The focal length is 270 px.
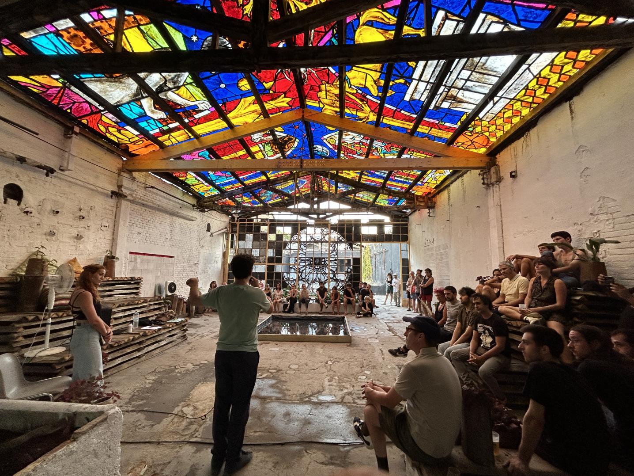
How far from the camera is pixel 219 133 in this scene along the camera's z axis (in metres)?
6.49

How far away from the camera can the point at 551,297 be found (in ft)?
10.8

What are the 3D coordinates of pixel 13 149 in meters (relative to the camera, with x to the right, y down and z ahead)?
(-4.72, -1.37, 4.13)

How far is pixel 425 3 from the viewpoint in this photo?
3367 millimetres

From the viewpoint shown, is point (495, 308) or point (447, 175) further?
point (447, 175)

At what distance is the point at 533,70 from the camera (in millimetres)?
4086

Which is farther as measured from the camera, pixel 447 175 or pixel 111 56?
pixel 447 175

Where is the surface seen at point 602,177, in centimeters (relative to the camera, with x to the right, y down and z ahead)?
(402, -86, 373)

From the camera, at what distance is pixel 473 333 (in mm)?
3172

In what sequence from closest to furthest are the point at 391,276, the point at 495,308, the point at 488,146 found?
the point at 495,308, the point at 488,146, the point at 391,276

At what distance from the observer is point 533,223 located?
511 cm

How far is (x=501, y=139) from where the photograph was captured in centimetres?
584

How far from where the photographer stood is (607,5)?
95.7 inches

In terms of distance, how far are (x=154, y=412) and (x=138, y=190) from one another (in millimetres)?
6160

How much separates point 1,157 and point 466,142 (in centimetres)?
867

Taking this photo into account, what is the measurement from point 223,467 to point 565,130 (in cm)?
639

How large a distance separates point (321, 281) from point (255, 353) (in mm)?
10247

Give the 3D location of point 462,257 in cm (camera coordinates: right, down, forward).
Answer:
(442, 59, 807)

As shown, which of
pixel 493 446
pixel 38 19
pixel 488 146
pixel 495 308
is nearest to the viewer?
pixel 493 446

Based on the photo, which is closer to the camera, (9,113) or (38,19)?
(38,19)

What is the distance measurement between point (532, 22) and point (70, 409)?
5.84m

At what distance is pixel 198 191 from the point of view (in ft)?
32.0

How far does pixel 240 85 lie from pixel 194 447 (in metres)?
5.37
